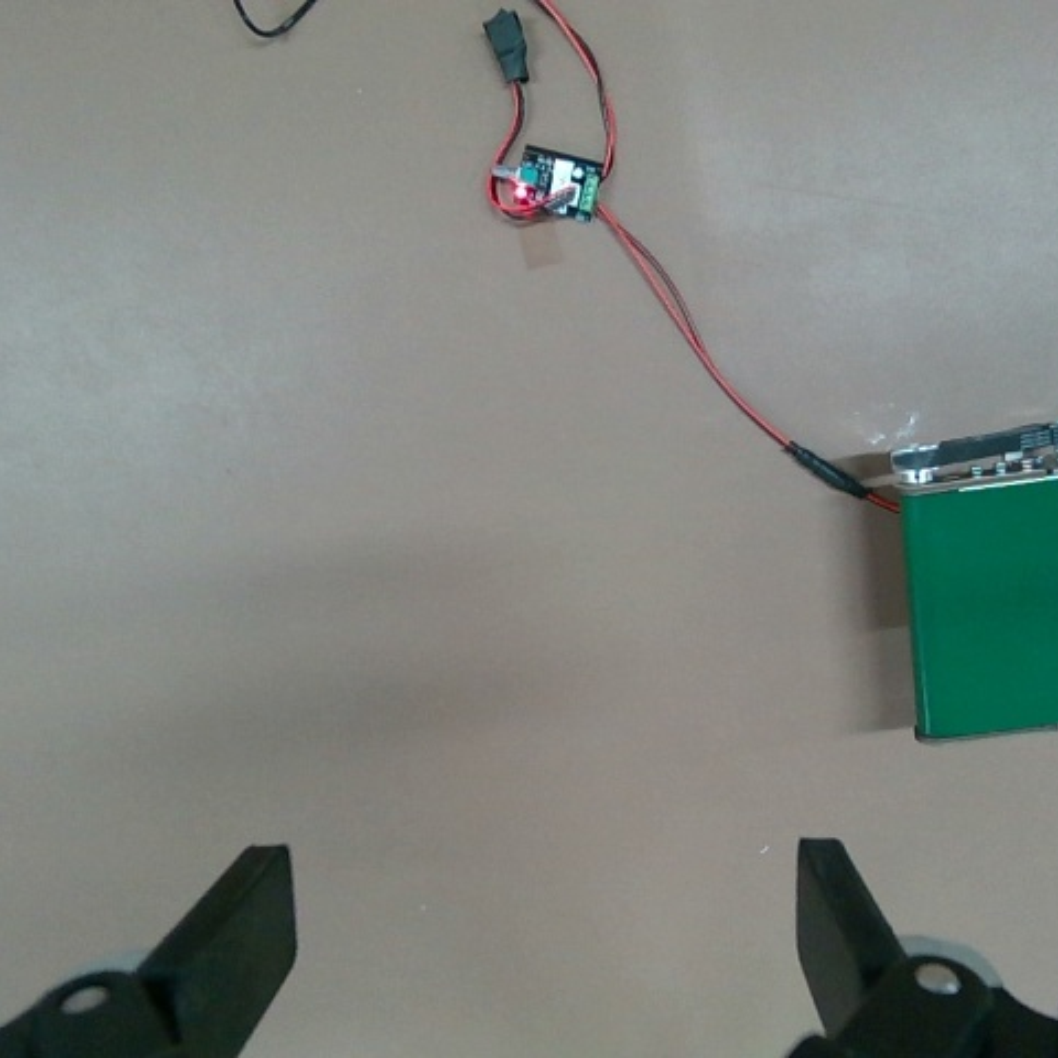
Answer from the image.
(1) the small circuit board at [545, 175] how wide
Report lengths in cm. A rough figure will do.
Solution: ~3 cm
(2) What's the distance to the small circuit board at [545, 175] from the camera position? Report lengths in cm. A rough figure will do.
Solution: ~51 cm
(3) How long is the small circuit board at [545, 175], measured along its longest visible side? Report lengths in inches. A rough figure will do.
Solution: ~2 in
